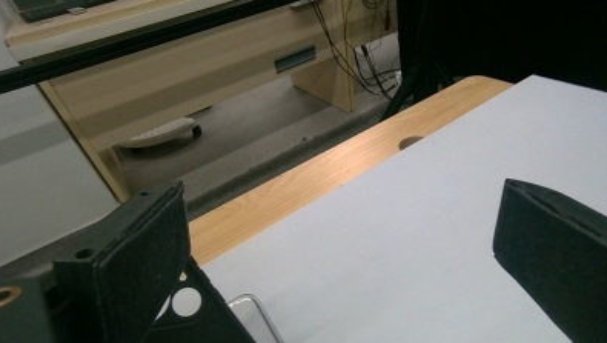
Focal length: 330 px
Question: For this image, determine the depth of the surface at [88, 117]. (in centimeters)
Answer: 116.0

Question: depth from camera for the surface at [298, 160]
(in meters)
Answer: 1.570

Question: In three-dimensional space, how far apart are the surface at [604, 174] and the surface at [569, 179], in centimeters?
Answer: 3.6

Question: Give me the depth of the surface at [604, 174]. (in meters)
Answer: 0.351

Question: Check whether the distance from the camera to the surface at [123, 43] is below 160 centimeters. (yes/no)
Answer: yes

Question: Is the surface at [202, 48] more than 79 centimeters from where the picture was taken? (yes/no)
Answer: yes

